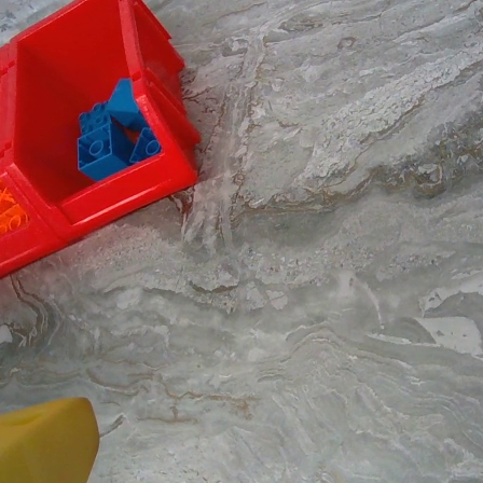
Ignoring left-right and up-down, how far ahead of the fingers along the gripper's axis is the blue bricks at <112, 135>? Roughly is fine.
28 cm
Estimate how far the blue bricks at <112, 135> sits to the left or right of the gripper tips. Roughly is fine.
15 cm to the left
